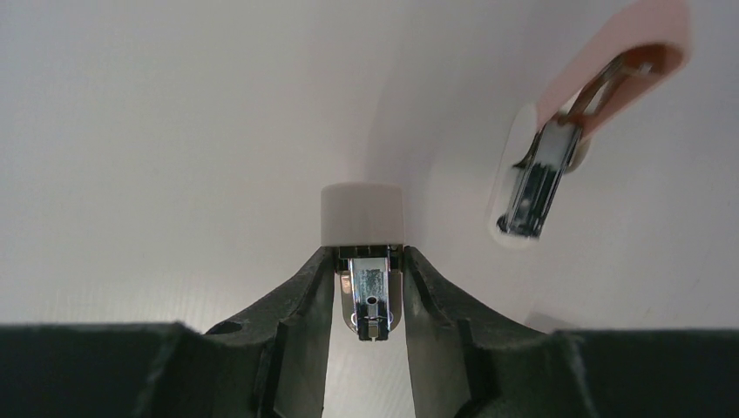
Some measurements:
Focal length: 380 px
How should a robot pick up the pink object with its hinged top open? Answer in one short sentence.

Grip it gently by the sides and keep clear of the hinge so it doesn't snap shut.

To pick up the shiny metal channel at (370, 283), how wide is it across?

Approximately 1.4 cm.

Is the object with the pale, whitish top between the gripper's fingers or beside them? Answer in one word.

Between

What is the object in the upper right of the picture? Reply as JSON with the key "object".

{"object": "stapler"}

